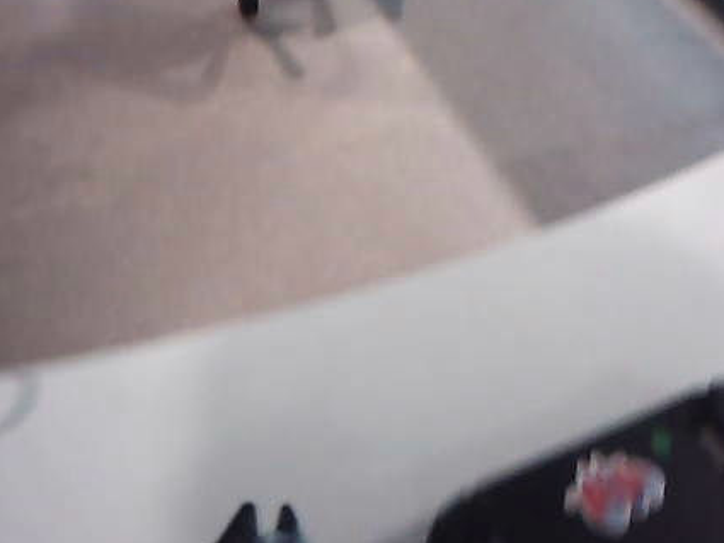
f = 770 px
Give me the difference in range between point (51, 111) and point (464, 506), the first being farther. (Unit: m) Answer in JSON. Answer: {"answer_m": 1.09}
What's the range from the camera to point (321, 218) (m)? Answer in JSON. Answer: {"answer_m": 1.37}
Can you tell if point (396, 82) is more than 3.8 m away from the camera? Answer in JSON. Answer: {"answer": false}
